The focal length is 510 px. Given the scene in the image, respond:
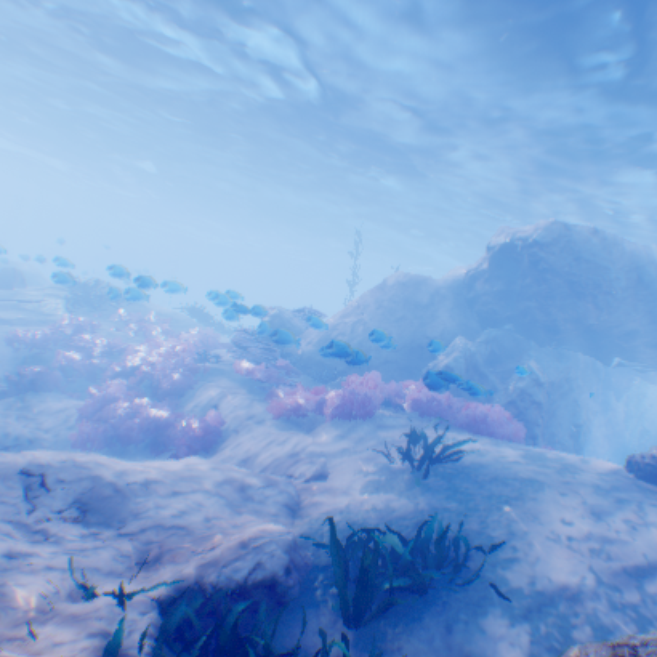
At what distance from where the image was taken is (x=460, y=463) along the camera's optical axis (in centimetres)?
914

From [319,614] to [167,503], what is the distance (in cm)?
263

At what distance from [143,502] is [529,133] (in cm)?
1860

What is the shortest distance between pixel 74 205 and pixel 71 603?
86.5 meters

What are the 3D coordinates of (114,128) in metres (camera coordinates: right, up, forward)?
(-13.49, 12.69, 34.26)

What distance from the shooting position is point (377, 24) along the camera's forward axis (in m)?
15.5

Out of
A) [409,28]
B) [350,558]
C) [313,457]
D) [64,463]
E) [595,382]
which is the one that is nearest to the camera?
[350,558]

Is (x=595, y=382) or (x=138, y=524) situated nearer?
(x=138, y=524)

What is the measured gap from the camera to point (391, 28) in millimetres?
15423

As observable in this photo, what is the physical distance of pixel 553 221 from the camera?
1515 cm

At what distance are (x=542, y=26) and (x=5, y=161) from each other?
6019 centimetres

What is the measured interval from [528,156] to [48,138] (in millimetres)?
37159

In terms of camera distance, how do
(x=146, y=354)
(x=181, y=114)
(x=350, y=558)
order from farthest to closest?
1. (x=181, y=114)
2. (x=146, y=354)
3. (x=350, y=558)

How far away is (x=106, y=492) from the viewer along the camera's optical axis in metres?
6.87

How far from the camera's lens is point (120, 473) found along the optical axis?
7.24 metres

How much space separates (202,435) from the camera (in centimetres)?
1228

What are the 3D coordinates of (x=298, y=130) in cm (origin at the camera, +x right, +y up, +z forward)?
(-135, 966, 2555)

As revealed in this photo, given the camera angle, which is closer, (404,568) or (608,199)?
(404,568)

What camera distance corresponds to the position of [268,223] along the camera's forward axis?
2056 inches

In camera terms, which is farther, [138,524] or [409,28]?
[409,28]

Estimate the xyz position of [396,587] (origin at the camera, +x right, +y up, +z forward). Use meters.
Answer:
(0.80, -2.97, 5.76)

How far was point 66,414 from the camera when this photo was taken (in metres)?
14.5

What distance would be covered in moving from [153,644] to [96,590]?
117cm
